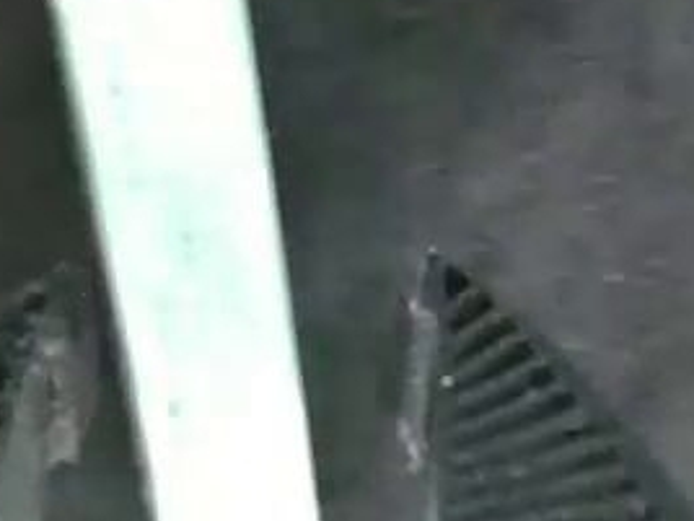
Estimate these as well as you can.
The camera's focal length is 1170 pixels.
**Question:** Looking at this photo, what's the depth of the spot at <550, 34> (cm)? Roughly is fine.
**Answer:** 14

**Question:** distance the spot at <177, 439> and the pale green block @ <179, 250>
I need it in cm. Roughly is fine.
**Answer:** 2

**Question:** How far does the camera sit from the pale green block @ <179, 250> (cm)? Roughly is fine.
**Answer:** 12

**Question:** Could you estimate how far the spot at <213, 263> is from the camera (cm)? Roughly is fine.
**Answer:** 12

**Question:** Guess how far the spot at <177, 439> is from the lens. I need it in cm. Roughly is fine.
**Answer:** 13

